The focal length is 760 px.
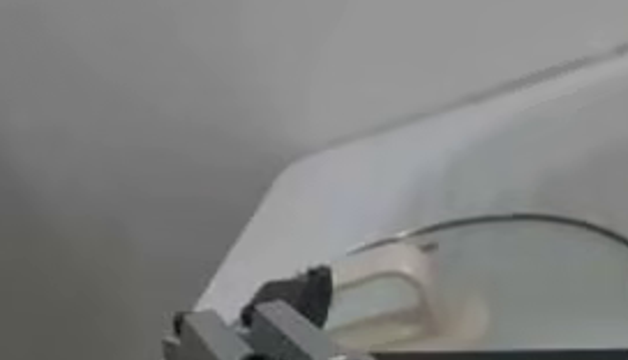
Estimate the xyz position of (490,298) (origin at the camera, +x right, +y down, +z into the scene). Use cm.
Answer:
(9.1, 6.1, 39.0)

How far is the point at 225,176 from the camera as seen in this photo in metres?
0.772

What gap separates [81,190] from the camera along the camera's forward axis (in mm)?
813

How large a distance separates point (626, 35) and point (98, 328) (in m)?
0.631

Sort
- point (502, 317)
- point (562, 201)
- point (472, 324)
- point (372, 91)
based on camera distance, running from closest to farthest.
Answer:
1. point (472, 324)
2. point (502, 317)
3. point (562, 201)
4. point (372, 91)

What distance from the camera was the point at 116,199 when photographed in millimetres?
809

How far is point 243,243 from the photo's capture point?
1.968 feet

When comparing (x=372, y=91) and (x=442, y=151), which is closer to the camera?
(x=442, y=151)

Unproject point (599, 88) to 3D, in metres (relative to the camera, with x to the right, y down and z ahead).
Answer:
(0.229, -0.072, 0.582)

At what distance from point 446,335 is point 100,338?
635 millimetres

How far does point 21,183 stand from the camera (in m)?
0.823

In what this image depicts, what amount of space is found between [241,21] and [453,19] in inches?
7.57

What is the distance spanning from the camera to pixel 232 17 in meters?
0.700

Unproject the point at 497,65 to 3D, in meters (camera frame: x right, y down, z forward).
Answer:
(0.166, -0.102, 0.666)

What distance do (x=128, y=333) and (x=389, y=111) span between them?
0.390 meters

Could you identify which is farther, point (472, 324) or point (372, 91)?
point (372, 91)

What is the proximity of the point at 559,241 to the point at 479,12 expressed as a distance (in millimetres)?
303

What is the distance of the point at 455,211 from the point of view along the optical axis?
50.0 centimetres

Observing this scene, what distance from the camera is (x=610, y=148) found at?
48.3 cm

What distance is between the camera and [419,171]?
0.585 meters

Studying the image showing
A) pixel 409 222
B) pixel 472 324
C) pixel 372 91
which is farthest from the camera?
pixel 372 91

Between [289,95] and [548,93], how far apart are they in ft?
0.787

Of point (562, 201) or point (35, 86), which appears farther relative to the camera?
point (35, 86)
